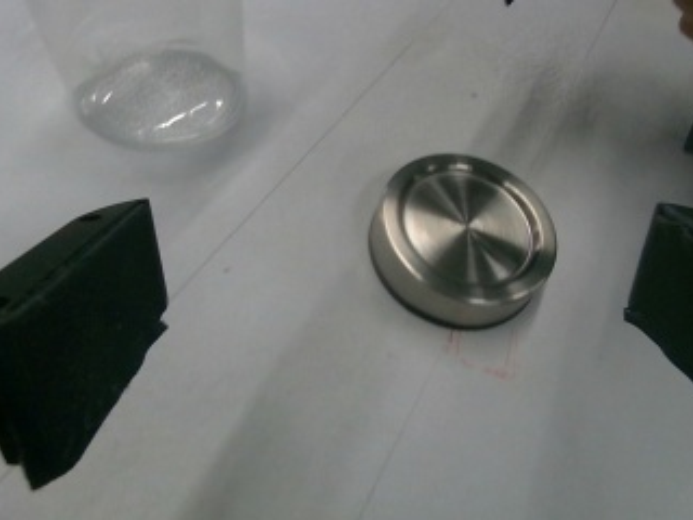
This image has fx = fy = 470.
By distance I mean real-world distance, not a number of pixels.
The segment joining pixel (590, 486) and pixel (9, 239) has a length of 21.9 cm.
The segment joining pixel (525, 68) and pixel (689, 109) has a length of 10.6 cm.
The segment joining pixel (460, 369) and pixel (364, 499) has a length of 5.5 cm.
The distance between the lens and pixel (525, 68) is 27.2 cm.
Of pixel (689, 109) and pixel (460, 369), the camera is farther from pixel (689, 109).
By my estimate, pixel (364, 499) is 14.2 cm from the camera.
